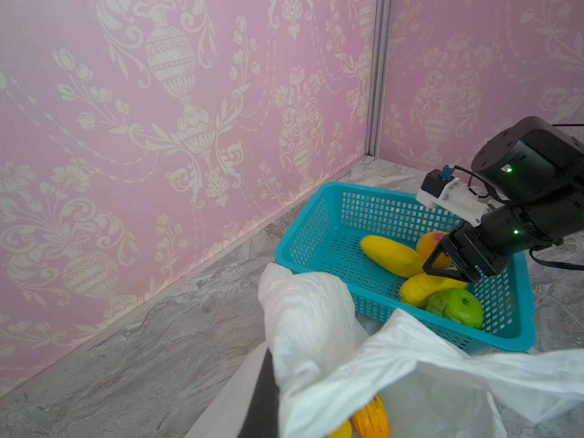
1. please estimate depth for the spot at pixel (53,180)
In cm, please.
About 37.1 centimeters from the camera.
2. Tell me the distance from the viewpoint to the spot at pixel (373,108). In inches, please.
Looks like 34.2 inches.
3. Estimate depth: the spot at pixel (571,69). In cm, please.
Estimated at 53.0 centimeters.
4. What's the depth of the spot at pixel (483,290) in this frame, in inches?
16.7 inches.
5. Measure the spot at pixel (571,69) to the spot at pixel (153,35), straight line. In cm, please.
About 82.2 centimeters, straight-line.
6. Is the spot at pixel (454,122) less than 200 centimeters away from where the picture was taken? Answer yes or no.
Yes
